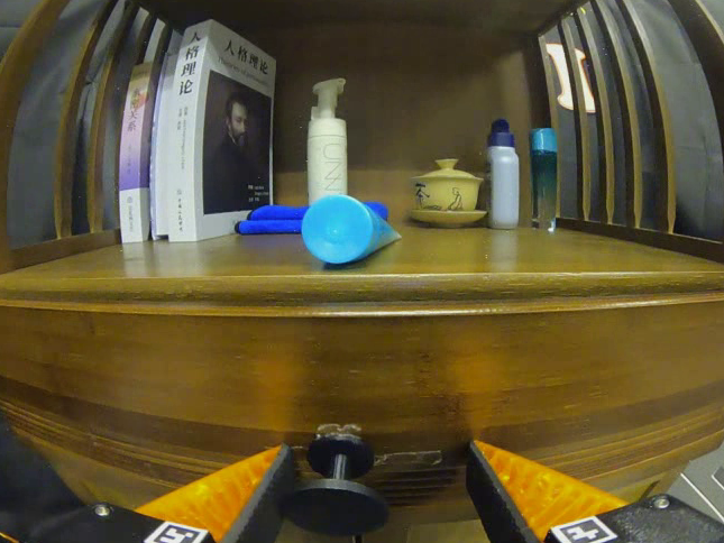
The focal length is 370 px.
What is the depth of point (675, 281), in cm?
14.0
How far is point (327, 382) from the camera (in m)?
0.137
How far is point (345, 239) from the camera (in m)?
0.156
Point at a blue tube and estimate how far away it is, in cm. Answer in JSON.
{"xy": [344, 228], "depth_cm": 15.6}
